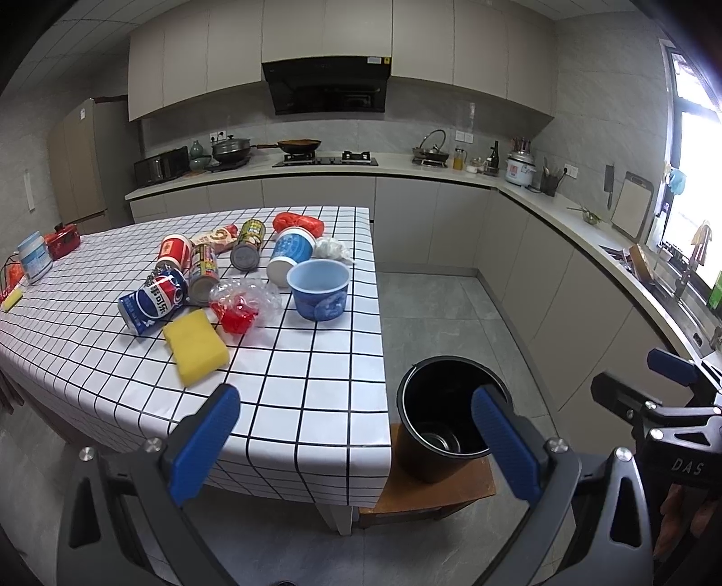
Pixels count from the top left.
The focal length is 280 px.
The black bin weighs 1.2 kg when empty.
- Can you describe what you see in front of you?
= I see a kitchen with grey cabinets, a table with a checked cloth holding cans, tubs, wrappers and a yellow sponge, and a black bin beside it, with gripper jaws in the foreground.
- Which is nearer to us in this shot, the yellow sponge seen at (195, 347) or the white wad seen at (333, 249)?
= yellow sponge
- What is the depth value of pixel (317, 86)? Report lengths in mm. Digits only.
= 1542
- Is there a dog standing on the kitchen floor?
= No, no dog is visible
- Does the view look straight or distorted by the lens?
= Distorted, like a fisheye view
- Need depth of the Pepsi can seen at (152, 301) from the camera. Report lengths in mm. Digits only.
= 305
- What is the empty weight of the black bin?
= 1.2 kg
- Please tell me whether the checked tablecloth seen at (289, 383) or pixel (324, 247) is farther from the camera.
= pixel (324, 247)
